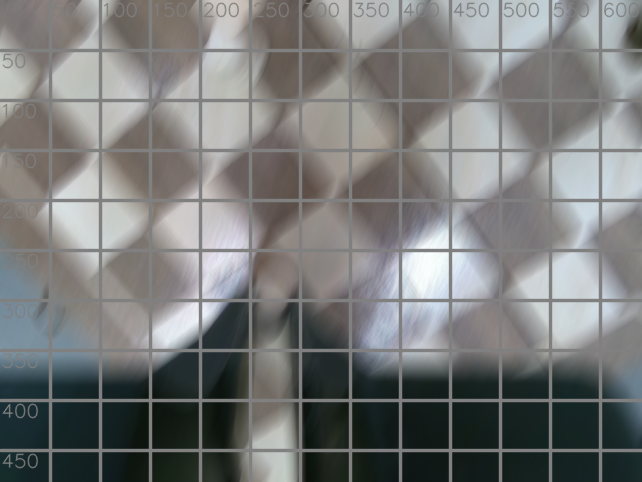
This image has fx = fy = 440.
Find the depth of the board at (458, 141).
Around 14.7 cm
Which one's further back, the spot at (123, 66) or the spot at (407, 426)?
The spot at (123, 66)
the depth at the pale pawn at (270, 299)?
Around 14.1 cm
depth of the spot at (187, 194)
Around 15.1 cm
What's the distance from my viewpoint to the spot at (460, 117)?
Around 14.5 cm
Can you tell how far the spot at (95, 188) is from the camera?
Around 15.0 cm
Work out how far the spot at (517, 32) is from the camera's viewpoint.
Around 14.0 cm
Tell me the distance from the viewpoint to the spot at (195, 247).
Around 15.6 cm
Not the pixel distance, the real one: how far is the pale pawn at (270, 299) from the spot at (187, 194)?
Around 4.8 cm
